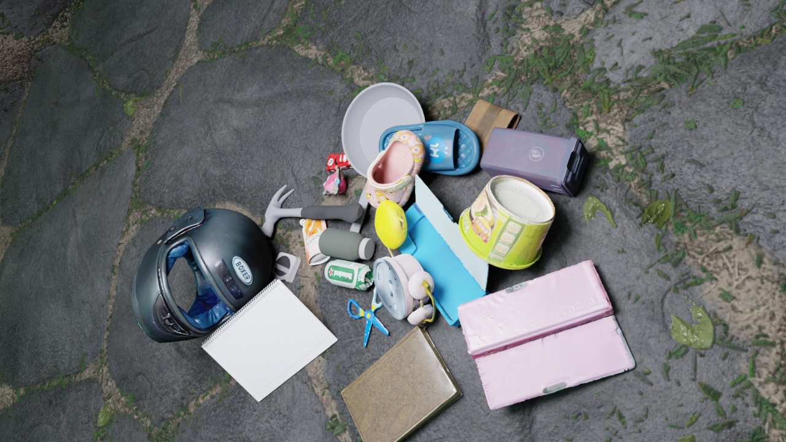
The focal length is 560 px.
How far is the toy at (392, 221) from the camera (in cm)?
106.7
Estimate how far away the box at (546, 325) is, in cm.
87.9
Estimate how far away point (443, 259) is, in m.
0.995
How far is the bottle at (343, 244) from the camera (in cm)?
115.7
